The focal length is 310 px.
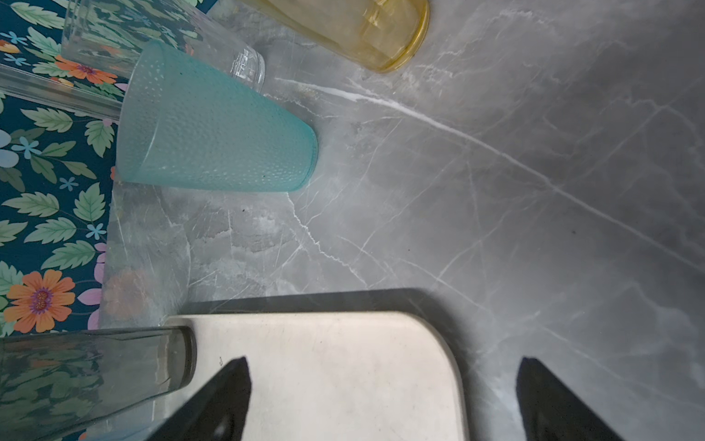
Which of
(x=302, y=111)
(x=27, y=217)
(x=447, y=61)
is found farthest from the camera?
(x=27, y=217)

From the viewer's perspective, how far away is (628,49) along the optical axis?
12.1cm

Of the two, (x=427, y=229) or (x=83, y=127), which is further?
(x=83, y=127)

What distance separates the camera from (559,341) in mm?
134

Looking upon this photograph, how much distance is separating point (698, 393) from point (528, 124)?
11.8 centimetres

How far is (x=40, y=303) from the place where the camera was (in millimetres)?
652

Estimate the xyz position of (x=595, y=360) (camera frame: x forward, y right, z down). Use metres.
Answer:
(0.125, 0.102, 0.055)

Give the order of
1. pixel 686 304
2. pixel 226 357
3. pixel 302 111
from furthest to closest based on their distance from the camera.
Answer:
pixel 226 357, pixel 302 111, pixel 686 304

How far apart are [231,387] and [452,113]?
16.2 cm

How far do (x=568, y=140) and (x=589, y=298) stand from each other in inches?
2.65

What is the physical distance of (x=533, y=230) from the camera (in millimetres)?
143

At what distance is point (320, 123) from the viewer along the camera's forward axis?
0.843 feet

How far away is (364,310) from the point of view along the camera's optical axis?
210 mm

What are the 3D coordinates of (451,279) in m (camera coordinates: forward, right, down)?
(0.170, 0.056, 0.030)

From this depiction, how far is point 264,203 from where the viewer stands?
0.30m

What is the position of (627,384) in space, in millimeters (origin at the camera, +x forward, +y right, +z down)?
(118, 109, 61)

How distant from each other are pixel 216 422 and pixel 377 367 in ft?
0.42

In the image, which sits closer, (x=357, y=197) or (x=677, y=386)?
(x=677, y=386)

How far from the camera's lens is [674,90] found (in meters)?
0.11

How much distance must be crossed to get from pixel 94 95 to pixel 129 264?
16.02 inches

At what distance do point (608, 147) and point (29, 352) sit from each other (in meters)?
0.41

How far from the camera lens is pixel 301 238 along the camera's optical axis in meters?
0.26

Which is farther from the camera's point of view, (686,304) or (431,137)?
(431,137)
